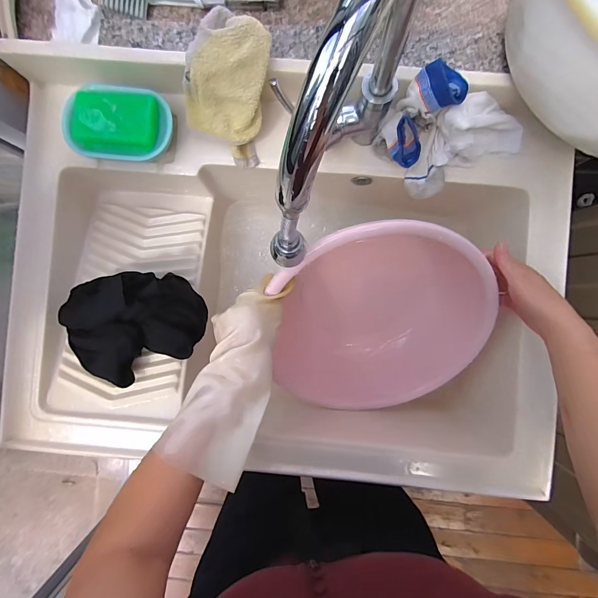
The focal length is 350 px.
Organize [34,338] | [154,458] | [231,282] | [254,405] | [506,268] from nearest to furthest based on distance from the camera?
[154,458], [254,405], [506,268], [34,338], [231,282]

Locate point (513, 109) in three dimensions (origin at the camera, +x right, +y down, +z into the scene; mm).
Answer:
(286, -254, 471)

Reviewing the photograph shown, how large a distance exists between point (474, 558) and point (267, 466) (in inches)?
46.92

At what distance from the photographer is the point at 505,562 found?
125.8cm

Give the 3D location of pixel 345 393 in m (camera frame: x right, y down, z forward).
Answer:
(0.076, 0.156, 0.588)

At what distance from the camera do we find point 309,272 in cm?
57.8

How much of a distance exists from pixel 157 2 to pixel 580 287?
76.5cm

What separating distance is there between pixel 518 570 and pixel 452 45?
62.88 inches

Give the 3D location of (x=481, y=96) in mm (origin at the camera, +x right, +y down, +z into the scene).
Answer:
(233, -262, 450)

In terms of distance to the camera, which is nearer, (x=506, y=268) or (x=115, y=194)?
(x=506, y=268)

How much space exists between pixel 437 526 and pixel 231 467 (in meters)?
1.236

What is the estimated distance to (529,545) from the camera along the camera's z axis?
1.255 m

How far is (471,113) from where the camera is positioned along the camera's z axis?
453 millimetres

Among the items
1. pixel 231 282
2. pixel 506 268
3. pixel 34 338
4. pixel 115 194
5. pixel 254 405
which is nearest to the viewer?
pixel 254 405

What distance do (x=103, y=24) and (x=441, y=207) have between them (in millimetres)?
640

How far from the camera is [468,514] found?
4.219ft

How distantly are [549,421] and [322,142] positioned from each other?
51.4 cm

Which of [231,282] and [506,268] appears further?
[231,282]

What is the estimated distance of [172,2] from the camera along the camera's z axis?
1.527 feet

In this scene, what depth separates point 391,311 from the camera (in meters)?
0.568

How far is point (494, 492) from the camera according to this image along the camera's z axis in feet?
1.696

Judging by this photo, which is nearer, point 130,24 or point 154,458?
point 154,458

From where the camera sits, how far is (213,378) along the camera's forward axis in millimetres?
397
